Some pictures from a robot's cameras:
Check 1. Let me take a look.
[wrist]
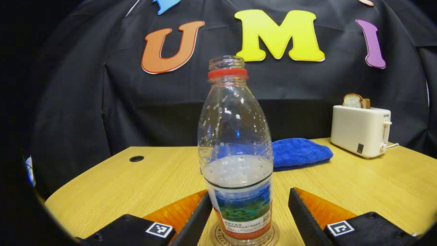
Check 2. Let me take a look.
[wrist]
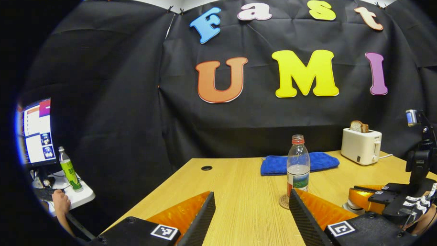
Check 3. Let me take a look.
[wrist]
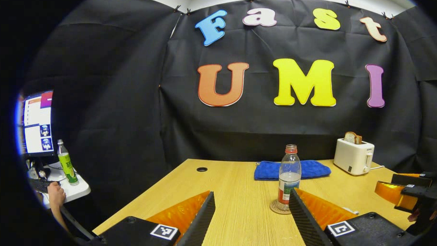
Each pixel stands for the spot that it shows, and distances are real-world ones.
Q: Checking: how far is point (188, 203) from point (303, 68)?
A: 817 mm.
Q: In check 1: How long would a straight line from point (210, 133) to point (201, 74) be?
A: 467 mm.
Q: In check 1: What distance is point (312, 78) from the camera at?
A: 441 mm.
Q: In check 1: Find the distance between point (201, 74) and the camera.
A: 522 mm.
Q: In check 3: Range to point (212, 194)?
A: 139 mm.
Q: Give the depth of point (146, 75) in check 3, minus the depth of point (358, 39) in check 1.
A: 439 mm.
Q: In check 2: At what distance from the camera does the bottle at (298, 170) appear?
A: 301 mm.
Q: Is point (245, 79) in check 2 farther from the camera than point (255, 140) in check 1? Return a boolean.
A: True
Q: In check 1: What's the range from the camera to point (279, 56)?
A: 458 mm.
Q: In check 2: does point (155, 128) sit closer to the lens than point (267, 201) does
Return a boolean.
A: False
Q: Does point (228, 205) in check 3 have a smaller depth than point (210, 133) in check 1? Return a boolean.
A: False
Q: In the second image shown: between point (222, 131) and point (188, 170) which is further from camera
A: Point (222, 131).
